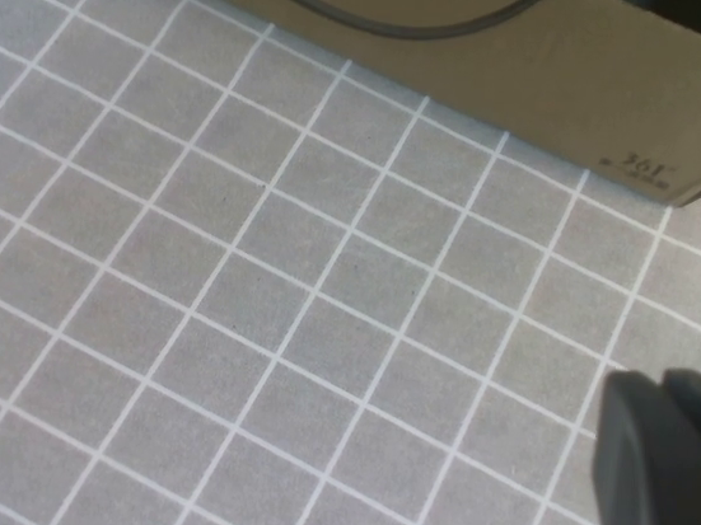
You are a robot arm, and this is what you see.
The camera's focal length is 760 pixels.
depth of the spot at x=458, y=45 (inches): 15.1
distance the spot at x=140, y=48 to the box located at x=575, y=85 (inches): 9.1
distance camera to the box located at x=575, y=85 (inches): 14.7
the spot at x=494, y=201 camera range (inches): 16.0
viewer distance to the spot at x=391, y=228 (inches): 15.7
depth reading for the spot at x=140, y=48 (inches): 16.7
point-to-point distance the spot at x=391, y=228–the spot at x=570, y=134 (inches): 4.1
